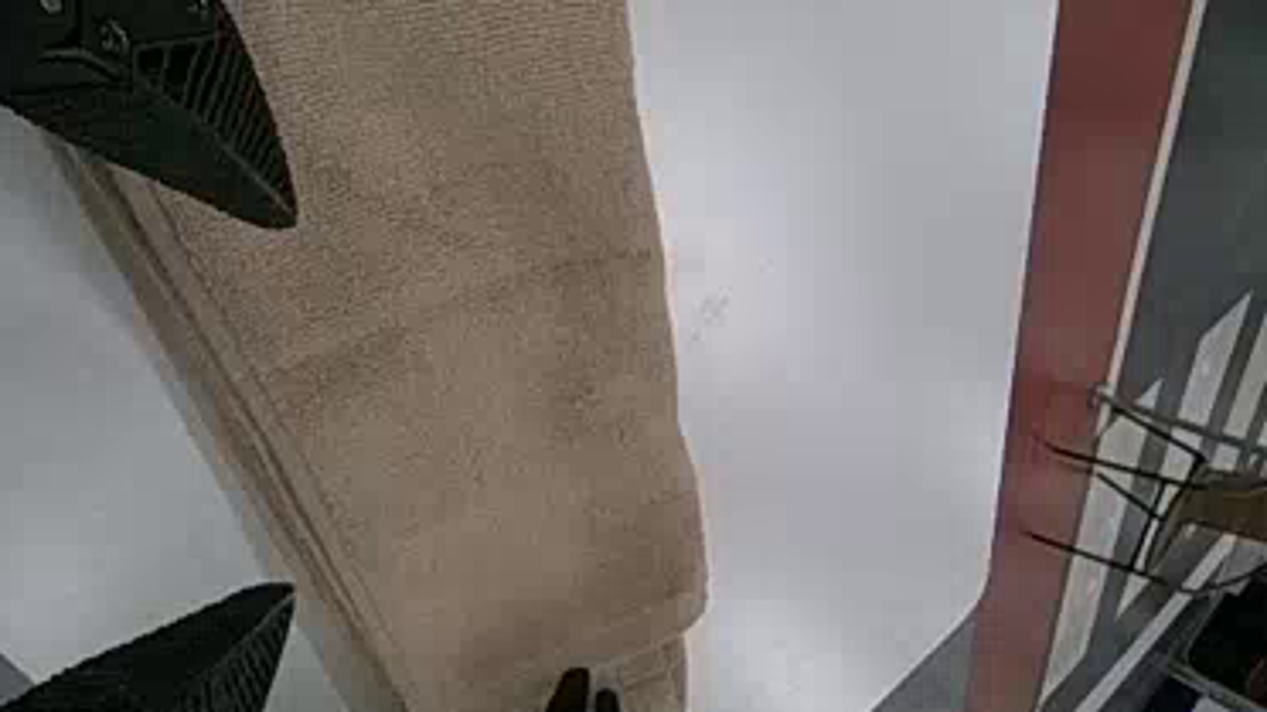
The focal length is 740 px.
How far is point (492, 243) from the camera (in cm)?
26.5
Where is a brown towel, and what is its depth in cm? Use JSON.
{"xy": [424, 342], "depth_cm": 26.5}
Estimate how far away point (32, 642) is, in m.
0.235
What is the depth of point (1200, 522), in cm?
284.9
